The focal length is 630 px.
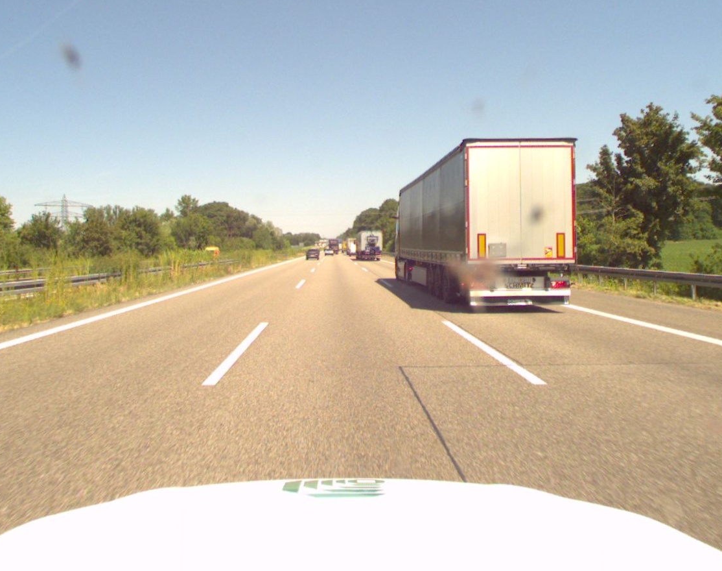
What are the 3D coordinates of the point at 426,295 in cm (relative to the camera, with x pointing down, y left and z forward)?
(27, -206, 2084)

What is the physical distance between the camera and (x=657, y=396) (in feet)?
22.2

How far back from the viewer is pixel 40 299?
52.6 ft

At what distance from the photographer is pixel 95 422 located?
562 centimetres

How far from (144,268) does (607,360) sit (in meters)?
19.8

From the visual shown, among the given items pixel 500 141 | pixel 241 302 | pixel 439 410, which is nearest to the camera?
pixel 439 410

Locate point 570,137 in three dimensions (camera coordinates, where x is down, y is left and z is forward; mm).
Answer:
(-3125, -4419, 13496)

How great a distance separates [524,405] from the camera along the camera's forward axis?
20.8 ft

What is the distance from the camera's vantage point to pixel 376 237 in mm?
75011

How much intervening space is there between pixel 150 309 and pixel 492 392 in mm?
11947

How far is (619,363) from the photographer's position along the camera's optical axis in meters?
8.63

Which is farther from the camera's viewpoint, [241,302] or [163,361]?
[241,302]

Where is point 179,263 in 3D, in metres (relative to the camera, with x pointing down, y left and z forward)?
(-1.16, 9.26, 31.16)

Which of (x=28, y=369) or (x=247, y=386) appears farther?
(x=28, y=369)

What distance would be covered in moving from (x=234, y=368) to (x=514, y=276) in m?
9.33

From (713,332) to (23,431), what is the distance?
11181 mm

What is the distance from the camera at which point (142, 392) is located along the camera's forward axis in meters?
6.90

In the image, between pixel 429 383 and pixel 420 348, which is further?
pixel 420 348

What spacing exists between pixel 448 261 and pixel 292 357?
8.54m

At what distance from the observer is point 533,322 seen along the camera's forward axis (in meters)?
13.4

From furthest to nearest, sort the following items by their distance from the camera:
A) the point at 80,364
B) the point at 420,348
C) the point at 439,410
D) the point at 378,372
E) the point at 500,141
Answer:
the point at 500,141, the point at 420,348, the point at 80,364, the point at 378,372, the point at 439,410

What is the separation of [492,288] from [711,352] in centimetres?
488

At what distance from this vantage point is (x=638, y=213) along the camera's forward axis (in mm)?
30814
